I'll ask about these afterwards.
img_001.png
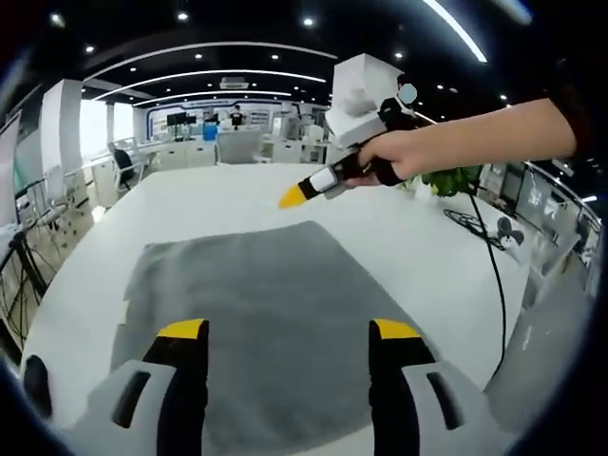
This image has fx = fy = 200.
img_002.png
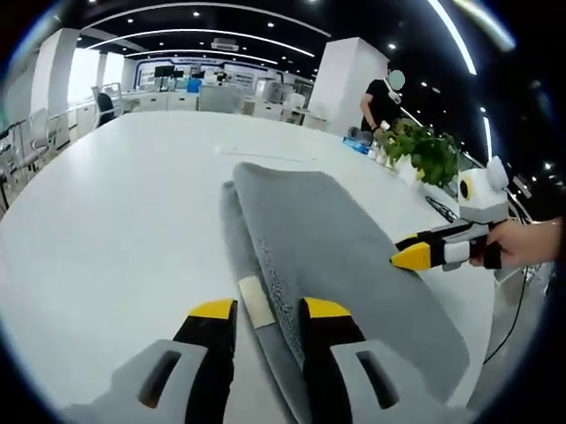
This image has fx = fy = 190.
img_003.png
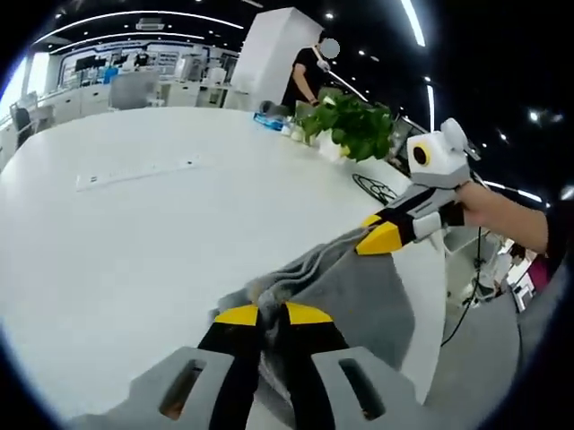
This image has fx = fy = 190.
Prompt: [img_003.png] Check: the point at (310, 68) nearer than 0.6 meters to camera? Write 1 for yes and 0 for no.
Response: 0

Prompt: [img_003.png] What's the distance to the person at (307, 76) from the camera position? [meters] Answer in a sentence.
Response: The person at (307, 76) sits about 1.174 meters away.

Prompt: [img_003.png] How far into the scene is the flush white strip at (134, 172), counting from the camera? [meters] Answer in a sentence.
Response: Its depth is about 0.260 meters.

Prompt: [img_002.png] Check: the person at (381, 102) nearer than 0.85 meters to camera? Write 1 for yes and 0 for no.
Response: 0

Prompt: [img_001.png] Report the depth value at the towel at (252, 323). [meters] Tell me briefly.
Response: Somewhere near 0.206 meters.

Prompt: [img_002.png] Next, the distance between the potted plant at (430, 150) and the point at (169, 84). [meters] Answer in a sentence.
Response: I'd say 6.000 meters.

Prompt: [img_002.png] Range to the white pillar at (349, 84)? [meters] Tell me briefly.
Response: Close to 2.459 meters.

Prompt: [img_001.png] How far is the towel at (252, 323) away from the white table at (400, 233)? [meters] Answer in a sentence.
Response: That's roughly 0.399 meters.

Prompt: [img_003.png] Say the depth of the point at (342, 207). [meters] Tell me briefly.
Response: Estimated at 0.421 meters.

